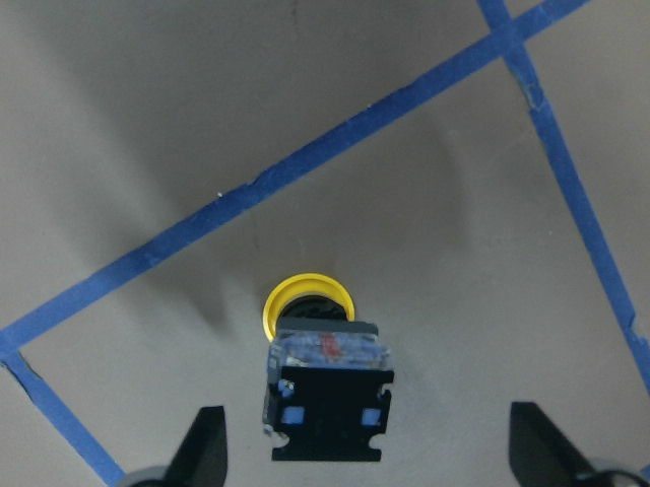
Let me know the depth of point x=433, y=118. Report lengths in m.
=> The camera is 0.194 m from point x=433, y=118.
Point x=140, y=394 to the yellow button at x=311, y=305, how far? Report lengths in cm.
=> approx 8.8 cm
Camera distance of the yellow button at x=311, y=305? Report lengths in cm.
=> 18.1 cm, roughly.
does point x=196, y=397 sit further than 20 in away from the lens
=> no
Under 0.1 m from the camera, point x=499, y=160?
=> no
